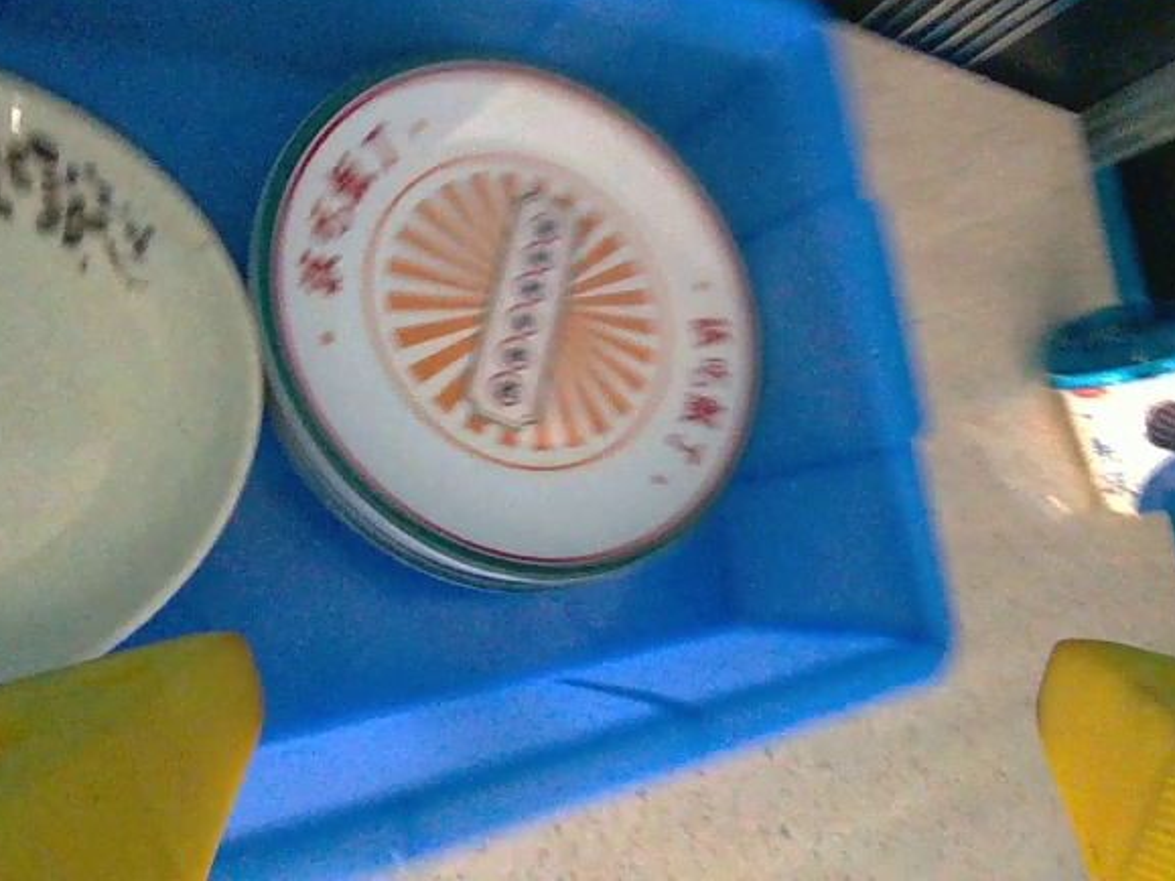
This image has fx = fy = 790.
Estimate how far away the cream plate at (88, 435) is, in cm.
19.4
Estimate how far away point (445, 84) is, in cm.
26.0
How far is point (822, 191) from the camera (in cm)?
27.6
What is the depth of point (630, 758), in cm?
19.7
